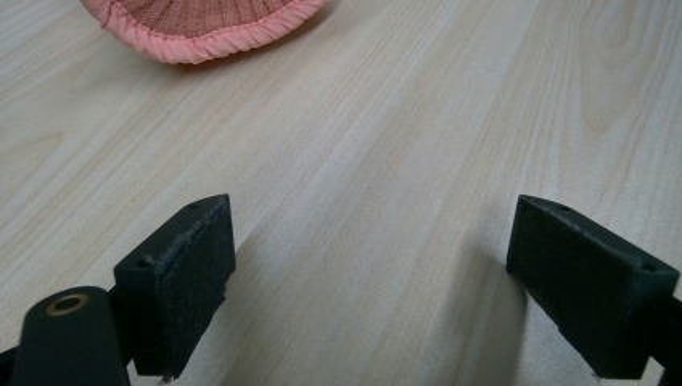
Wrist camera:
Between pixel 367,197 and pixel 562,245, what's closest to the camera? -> pixel 562,245
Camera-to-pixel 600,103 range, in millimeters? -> 133 millimetres
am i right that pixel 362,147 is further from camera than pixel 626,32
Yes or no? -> no
